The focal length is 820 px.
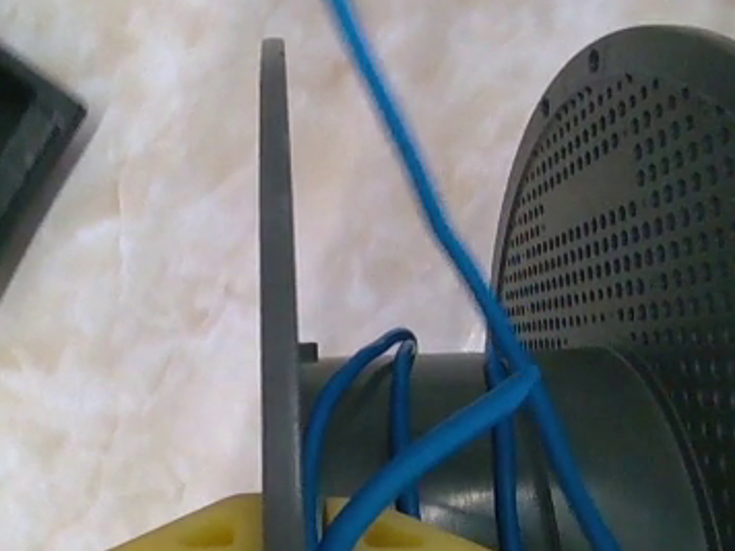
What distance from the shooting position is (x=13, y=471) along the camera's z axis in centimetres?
39.8

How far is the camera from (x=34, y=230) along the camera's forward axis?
16.80 inches

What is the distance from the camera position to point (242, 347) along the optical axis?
1.338 ft

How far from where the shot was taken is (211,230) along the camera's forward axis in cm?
42.3

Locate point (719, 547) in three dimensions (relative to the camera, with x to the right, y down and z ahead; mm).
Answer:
(56, 43, 135)

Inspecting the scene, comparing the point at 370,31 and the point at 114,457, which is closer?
the point at 114,457

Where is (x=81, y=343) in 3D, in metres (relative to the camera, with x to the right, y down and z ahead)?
(-0.148, 0.035, 0.412)

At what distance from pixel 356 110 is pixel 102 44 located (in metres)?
0.153

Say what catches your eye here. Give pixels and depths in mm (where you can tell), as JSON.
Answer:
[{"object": "blue wire", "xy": [362, 56]}, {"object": "spool", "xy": [723, 368], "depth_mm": 135}]

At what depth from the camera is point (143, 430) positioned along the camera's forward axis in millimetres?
400

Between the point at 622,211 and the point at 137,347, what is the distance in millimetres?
301

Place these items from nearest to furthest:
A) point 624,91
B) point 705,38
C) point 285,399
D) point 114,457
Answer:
point 285,399, point 705,38, point 624,91, point 114,457

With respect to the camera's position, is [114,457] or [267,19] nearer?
[114,457]

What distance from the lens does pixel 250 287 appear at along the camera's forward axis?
0.415 m

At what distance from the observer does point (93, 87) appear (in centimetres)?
44.5

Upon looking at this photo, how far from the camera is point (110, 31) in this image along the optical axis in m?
0.453

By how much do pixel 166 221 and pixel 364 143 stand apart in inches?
4.45

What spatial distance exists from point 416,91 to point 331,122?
0.048 metres
